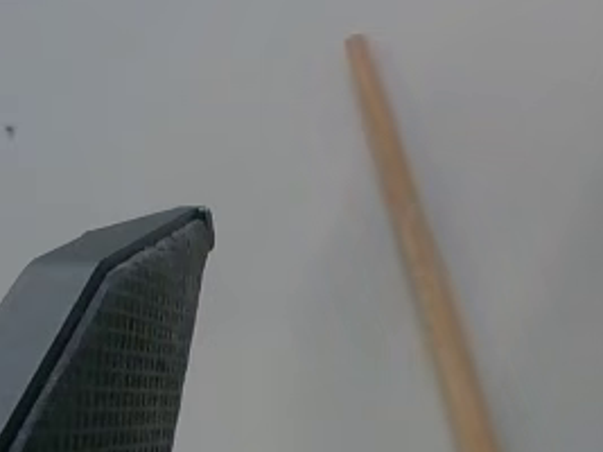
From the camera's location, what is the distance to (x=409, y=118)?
18.4 cm

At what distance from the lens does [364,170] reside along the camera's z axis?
180 millimetres

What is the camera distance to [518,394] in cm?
17.1

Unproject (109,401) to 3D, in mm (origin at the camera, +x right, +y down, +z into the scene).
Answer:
(-15, 14, 77)

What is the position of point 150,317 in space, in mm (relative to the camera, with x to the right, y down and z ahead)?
(-14, 8, 87)

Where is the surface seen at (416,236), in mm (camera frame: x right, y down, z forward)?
(23, 2, 175)

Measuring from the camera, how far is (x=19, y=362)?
7.0 cm

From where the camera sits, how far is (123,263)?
8.4cm

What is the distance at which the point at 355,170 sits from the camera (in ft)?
0.589

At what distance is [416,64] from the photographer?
0.187 m

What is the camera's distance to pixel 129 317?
81 mm

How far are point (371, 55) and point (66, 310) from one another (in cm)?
12.5

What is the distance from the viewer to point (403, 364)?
0.559 feet
